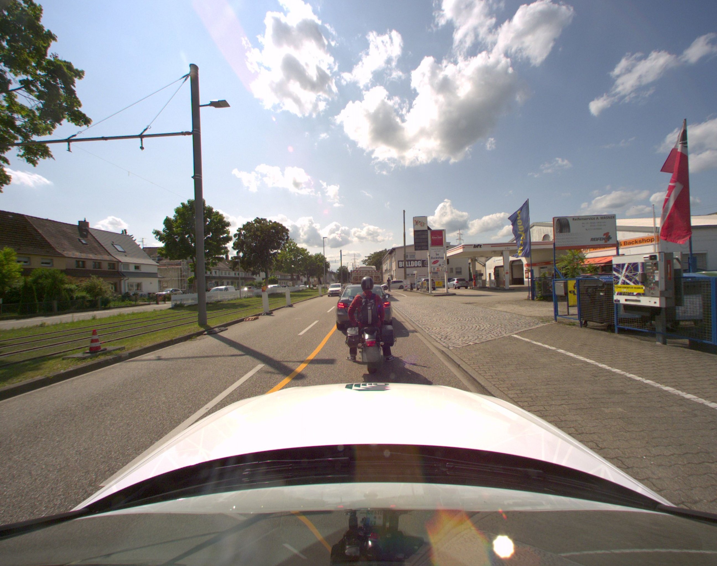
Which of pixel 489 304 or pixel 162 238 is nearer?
pixel 489 304

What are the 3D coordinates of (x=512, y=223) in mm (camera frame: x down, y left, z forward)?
(-3660, -9593, 17272)

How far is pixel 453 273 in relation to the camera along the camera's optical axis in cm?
5947

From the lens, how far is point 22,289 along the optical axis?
21.7 m

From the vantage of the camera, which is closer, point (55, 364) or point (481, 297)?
point (55, 364)

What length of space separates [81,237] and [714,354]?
52.4 metres

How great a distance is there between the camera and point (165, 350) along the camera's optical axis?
6901 millimetres

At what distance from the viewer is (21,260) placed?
26295mm

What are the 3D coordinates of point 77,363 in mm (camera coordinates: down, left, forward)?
(1678, 5931, 5566)

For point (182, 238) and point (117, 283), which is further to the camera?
point (117, 283)

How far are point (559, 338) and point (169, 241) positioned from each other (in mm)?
26768

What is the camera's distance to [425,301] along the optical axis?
17676 mm

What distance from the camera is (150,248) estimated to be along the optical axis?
51.3 m

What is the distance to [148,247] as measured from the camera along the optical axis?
51514mm

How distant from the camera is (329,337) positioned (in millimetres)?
7624

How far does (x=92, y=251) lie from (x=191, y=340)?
3977 cm

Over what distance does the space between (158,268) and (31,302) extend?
30.9 metres

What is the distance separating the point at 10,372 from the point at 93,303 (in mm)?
24803

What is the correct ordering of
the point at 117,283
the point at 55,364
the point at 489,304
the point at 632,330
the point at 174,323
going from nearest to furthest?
the point at 55,364, the point at 632,330, the point at 174,323, the point at 489,304, the point at 117,283

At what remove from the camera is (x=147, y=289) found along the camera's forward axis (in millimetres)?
40827

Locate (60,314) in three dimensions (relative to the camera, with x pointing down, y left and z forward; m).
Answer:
(2.48, 23.14, 20.47)

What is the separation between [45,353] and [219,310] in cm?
1098

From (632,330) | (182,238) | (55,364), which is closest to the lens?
(55,364)
